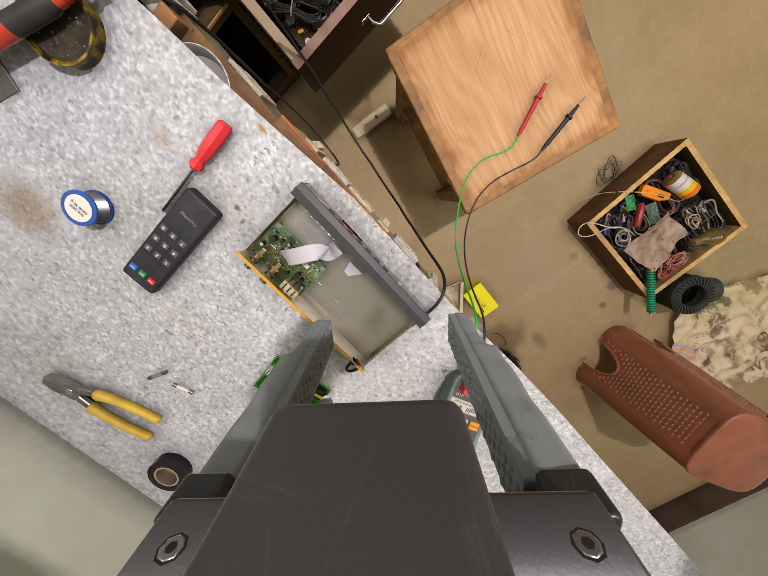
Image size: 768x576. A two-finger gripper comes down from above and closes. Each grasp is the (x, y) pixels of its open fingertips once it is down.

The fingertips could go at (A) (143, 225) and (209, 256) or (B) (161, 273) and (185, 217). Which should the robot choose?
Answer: A

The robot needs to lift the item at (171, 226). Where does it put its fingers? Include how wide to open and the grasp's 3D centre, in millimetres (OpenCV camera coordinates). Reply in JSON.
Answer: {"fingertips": [[153, 222], [197, 261]], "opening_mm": 69, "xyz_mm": [-266, -59, 376]}

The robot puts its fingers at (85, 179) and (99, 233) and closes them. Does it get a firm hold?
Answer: Yes

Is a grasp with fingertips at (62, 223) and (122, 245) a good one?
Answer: No

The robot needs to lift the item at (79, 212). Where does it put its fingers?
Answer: [[85, 181], [101, 232]]

